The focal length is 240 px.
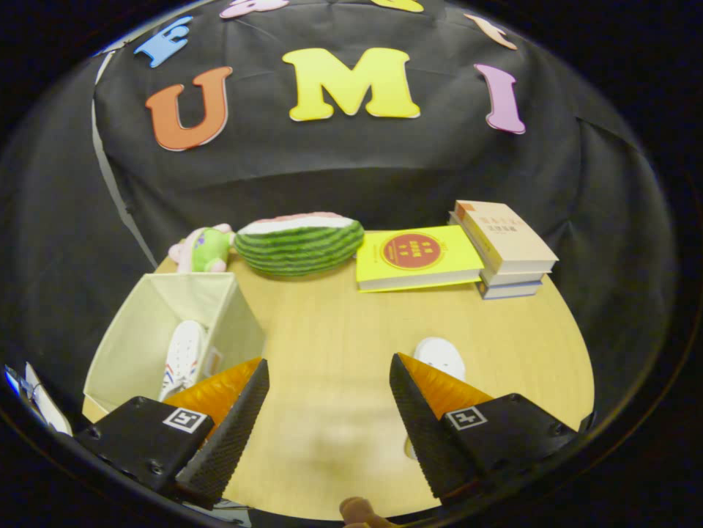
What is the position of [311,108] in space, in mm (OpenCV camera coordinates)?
(-94, -487, 498)

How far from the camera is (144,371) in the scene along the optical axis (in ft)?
0.763

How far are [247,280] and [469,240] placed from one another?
55.0 cm

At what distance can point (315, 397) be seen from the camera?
0.293m

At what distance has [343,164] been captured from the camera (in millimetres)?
617

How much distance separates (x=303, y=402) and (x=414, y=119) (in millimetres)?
784

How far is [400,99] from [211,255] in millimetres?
689

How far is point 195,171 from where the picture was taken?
1.906 feet

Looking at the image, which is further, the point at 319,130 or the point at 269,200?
the point at 269,200

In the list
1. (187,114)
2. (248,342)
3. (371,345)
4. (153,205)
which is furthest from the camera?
(153,205)

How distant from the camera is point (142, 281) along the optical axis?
27.5cm

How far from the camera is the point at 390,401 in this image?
0.285 m

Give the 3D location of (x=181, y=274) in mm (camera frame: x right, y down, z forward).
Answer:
(-254, 18, 287)

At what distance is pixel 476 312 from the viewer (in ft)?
1.422

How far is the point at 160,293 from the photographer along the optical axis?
1.031 ft

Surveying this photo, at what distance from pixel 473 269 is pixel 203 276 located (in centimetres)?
49.2

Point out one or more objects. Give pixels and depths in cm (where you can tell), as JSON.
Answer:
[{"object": "yellow book", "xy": [417, 259], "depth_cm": 49.5}, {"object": "watermelon-slice toy", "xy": [298, 244], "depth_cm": 45.2}, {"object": "cream fabric storage box", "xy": [133, 345]}]

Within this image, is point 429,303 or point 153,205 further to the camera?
point 153,205
